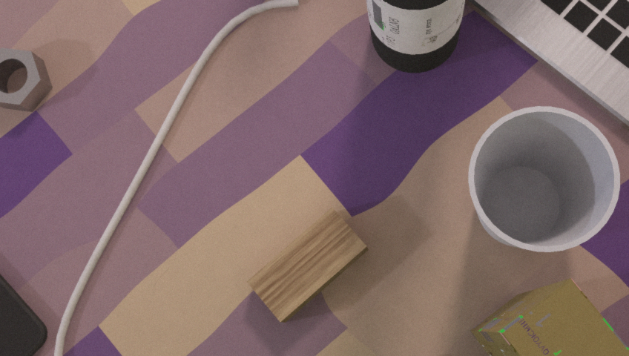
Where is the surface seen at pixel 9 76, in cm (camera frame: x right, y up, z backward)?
(-21.8, 7.3, -59.9)

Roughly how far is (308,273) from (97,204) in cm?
15.8

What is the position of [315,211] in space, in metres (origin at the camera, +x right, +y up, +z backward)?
(0.001, -0.022, -0.558)

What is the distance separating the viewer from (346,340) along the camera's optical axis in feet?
1.775

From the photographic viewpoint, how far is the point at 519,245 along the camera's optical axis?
441 mm

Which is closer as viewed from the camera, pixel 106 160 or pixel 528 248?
pixel 528 248

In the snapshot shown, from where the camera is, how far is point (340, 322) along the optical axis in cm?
54.3

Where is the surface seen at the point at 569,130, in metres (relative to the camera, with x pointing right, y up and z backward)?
(0.141, 0.027, -0.465)

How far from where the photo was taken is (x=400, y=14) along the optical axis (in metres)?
0.464

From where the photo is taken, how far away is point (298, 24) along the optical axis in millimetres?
582

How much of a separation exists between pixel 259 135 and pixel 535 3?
0.666ft

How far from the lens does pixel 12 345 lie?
557 millimetres

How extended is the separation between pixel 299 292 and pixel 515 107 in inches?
7.39

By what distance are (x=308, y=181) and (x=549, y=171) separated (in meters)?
0.156

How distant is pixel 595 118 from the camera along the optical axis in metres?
0.548

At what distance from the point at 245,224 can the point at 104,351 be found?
0.414 feet

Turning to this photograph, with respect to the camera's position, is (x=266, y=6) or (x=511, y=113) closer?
(x=511, y=113)

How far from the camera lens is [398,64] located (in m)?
0.555

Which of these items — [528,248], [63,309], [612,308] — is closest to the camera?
[528,248]

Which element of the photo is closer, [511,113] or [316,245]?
[511,113]

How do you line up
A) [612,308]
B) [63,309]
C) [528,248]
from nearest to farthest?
[528,248] → [612,308] → [63,309]

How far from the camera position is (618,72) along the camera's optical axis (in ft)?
1.770

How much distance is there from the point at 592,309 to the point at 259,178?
10.65 inches
